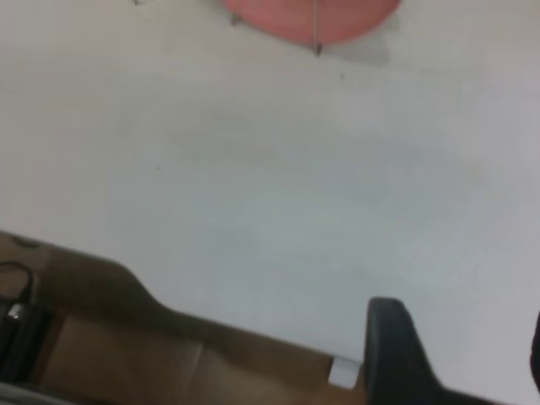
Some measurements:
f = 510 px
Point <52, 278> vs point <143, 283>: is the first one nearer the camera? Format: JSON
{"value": false}
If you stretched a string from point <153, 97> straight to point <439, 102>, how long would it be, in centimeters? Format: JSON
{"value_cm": 25.8}
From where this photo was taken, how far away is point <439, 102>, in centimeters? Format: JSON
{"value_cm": 46.7}
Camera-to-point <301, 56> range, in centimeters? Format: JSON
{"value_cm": 48.0}
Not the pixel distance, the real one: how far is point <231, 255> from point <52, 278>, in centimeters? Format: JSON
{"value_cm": 106.3}
